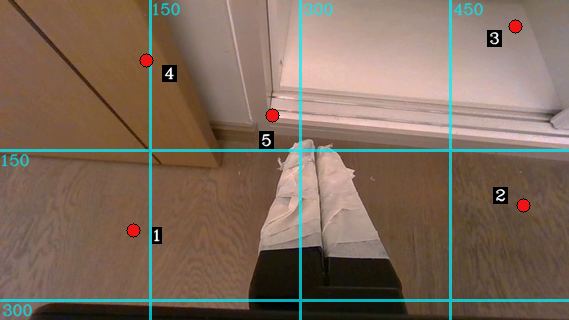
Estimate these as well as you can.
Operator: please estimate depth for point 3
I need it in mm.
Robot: 882
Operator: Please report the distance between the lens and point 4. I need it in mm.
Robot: 403
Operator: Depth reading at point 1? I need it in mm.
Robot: 688
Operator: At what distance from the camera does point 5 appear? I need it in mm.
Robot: 755
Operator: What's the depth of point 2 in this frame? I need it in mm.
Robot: 722
